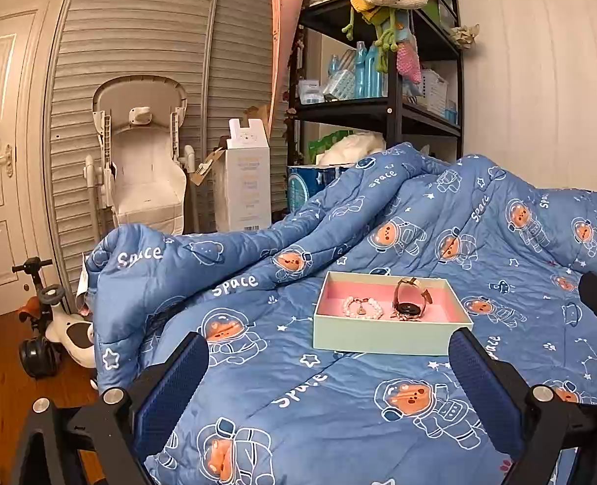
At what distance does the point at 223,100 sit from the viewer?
5.234 ft

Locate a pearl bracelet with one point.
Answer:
[362, 308]

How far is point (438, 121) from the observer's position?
3.685 ft

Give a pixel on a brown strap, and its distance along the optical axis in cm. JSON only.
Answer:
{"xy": [409, 300], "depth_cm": 47.3}

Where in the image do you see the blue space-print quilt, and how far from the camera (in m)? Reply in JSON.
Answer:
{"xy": [354, 431], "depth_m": 0.228}

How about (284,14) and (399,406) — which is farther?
(284,14)

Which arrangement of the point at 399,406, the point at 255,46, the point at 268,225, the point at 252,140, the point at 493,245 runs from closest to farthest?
the point at 399,406 → the point at 493,245 → the point at 252,140 → the point at 268,225 → the point at 255,46

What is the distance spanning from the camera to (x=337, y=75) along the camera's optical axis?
3.437ft

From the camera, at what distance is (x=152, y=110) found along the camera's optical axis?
3.995 ft

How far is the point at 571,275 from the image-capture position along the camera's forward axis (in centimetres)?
48.0

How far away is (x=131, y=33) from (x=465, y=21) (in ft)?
5.85

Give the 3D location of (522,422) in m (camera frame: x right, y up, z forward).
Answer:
(0.056, -0.047, 0.051)

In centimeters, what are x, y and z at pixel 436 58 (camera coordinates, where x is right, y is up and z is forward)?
(73.4, 102.5, 131.4)

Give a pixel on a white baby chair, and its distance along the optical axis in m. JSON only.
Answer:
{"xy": [143, 170], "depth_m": 1.308}

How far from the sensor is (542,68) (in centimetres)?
94.0

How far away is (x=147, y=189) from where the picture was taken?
1.29m

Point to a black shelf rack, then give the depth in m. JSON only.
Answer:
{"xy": [394, 111], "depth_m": 0.850}

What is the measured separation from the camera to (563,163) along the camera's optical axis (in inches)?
39.35

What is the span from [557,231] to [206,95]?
66.81 inches

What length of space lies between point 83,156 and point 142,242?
1131 mm

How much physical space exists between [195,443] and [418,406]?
229 mm

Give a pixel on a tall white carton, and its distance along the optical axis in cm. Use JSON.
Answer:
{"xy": [246, 180], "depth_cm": 75.5}

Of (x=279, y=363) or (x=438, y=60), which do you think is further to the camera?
(x=438, y=60)
